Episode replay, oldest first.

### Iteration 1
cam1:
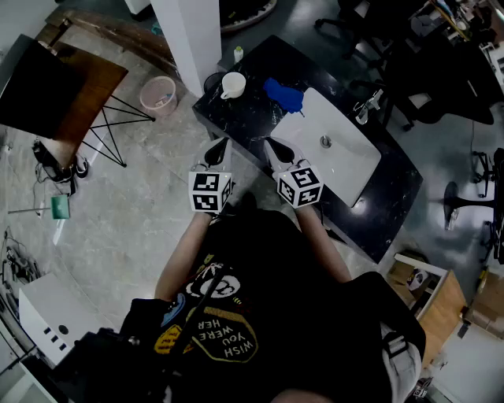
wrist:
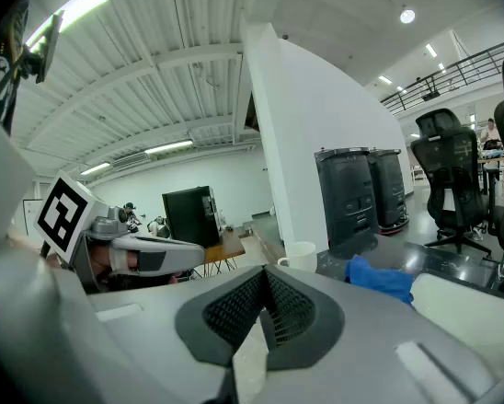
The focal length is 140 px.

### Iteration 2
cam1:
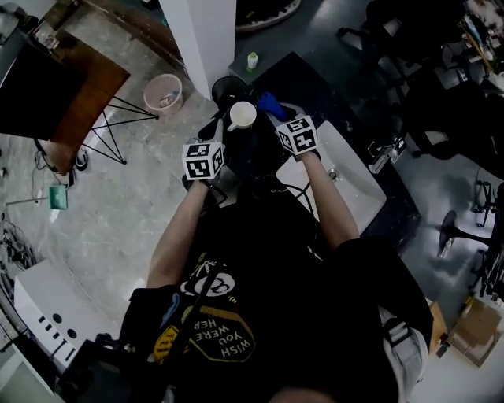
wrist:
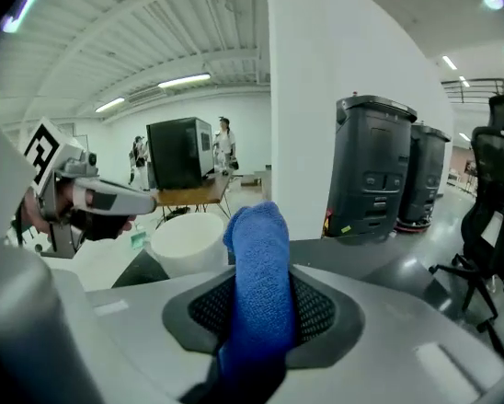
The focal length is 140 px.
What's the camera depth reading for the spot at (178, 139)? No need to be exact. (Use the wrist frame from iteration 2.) 3 ft
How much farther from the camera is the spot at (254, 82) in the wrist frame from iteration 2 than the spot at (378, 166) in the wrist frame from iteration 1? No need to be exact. 6 ft

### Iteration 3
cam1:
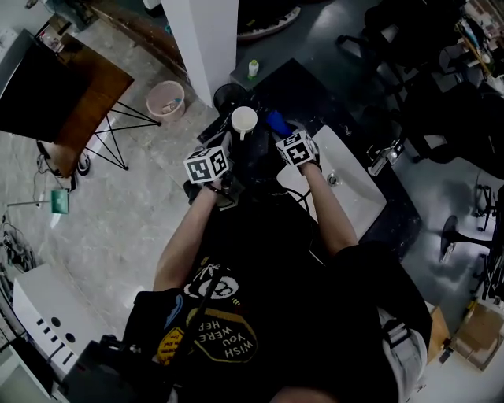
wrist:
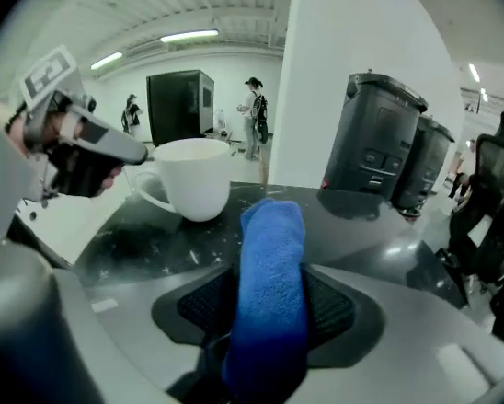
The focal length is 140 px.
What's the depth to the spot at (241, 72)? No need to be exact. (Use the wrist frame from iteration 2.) 8 ft
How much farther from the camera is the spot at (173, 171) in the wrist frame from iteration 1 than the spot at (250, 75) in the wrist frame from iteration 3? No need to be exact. 4 ft
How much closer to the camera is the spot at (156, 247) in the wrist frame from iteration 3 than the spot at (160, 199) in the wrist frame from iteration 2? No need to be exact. 2 ft
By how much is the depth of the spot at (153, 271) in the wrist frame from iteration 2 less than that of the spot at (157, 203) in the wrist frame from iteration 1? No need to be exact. 12 ft
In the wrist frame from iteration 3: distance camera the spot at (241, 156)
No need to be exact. 10 ft
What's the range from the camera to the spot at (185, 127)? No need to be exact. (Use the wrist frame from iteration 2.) 3 ft
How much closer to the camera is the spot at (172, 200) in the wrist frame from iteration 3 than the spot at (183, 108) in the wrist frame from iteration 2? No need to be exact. 10 ft
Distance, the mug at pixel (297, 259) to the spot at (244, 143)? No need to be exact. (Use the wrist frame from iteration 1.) 13 ft
